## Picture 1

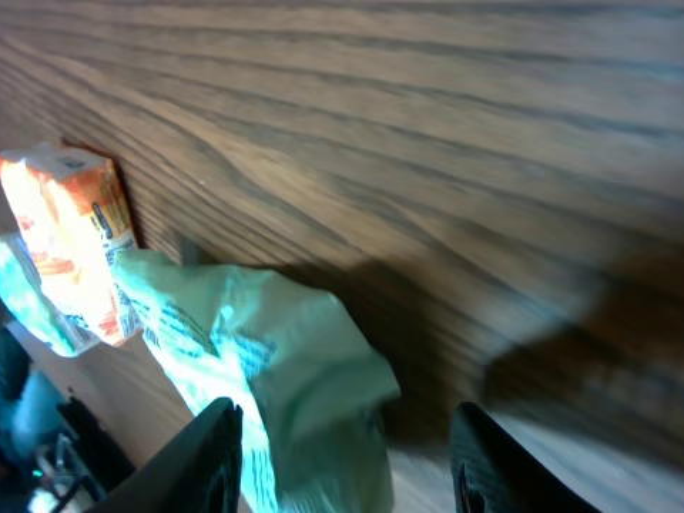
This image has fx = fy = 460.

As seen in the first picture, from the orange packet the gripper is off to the right.
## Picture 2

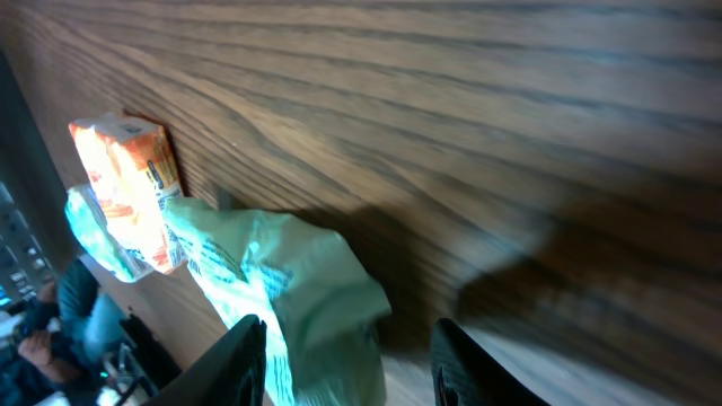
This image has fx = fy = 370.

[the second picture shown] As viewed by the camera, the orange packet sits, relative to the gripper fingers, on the left.
